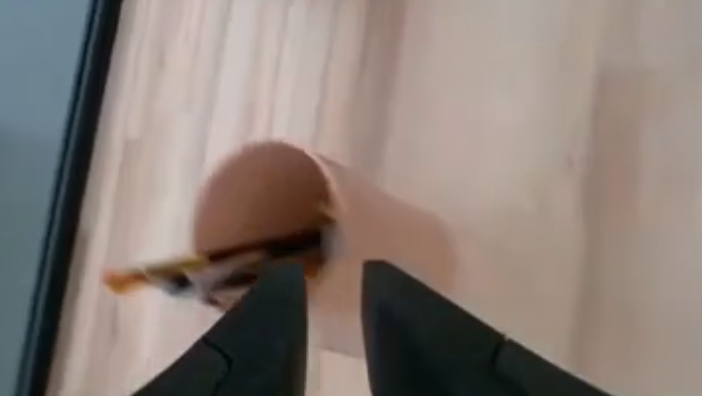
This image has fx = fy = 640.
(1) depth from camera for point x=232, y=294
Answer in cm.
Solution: 26.1 cm.
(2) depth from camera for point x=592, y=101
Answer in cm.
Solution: 32.5 cm.
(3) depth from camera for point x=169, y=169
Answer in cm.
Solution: 46.7 cm.
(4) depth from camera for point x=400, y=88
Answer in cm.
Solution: 38.0 cm.
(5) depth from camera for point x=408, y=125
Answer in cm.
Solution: 37.3 cm.
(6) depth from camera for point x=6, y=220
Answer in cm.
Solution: 200.5 cm.
